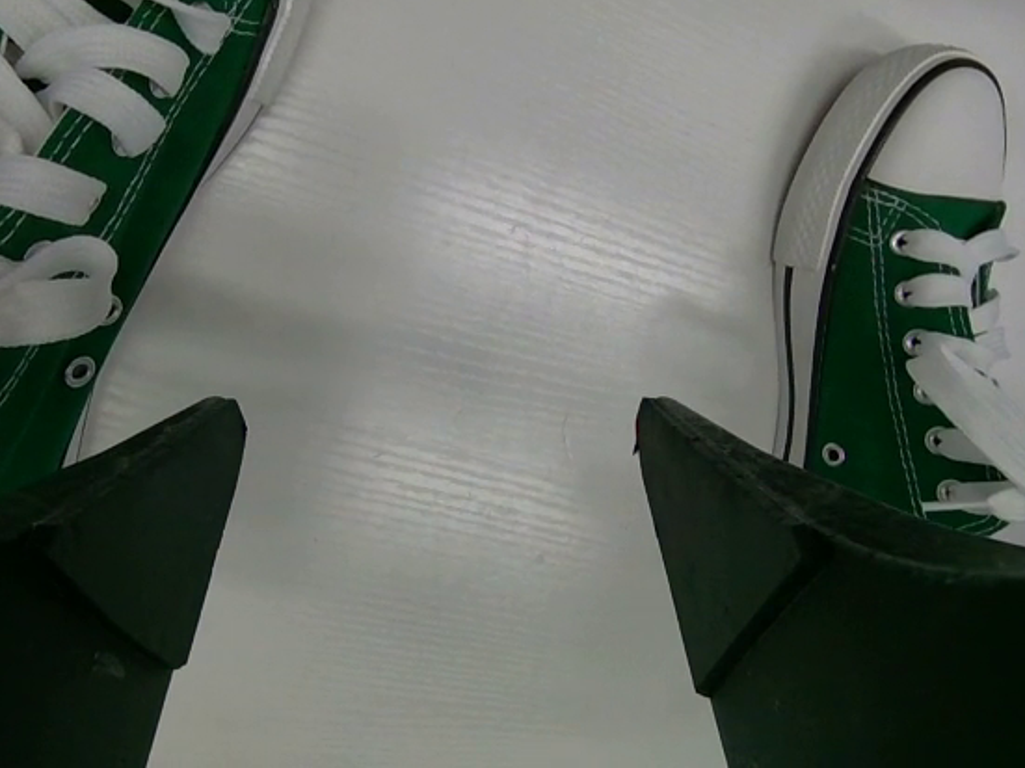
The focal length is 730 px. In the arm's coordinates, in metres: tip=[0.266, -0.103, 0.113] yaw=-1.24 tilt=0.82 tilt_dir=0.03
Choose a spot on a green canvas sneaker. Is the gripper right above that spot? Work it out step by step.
Green canvas sneaker: pixel (82, 34)
Where the gripper would land: (357, 345)
Gap right in the picture ≈ -0.068 m
Gap up in the picture ≈ 0.079 m
Picture right, in the arm's axes = (cos(yaw), sin(yaw)) = (cos(-1.24), sin(-1.24)) = (0.325, -0.946)
Picture up, in the arm's axes = (-sin(yaw), cos(yaw)) = (0.946, 0.325)
Move = gap right · picture right + gap up · picture up = -0.068 · (0.325, -0.946) + 0.079 · (0.946, 0.325) = (0.053, 0.090) m
New position = tip + move = (0.266, -0.103) + (0.053, 0.090) = (0.319, -0.013) m
Distance to move = √(0.053² + 0.090²) = 0.104 m
Lined up (within 0.02 m)? 0.104 ≥ 0.02, so no
